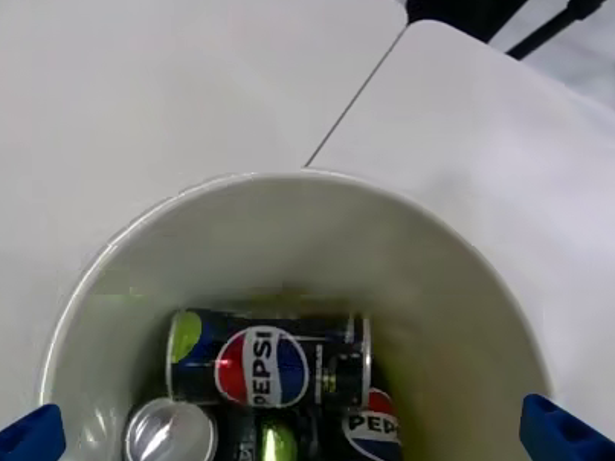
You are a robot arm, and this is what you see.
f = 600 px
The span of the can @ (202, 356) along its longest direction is 10.2 cm.
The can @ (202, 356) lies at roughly 29.9 cm from the camera.
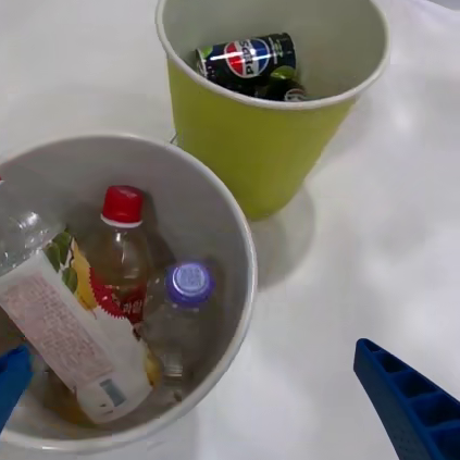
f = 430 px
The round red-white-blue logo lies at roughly 43.1 cm from the camera.
